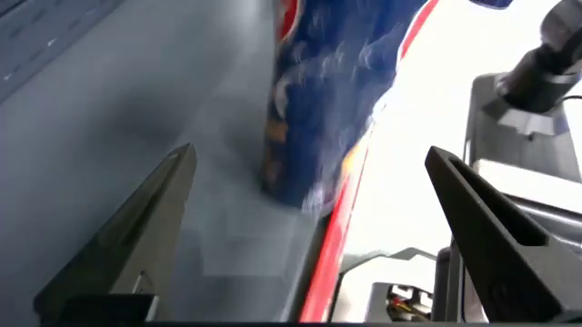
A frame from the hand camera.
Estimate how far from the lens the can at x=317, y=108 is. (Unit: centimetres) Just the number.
14.5
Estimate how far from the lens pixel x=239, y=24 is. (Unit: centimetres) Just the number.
33.7
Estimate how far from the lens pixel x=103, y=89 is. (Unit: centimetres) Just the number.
27.2
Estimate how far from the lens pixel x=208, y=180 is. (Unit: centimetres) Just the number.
23.8
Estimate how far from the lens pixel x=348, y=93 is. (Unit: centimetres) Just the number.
13.6
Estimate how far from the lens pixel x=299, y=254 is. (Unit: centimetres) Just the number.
21.4
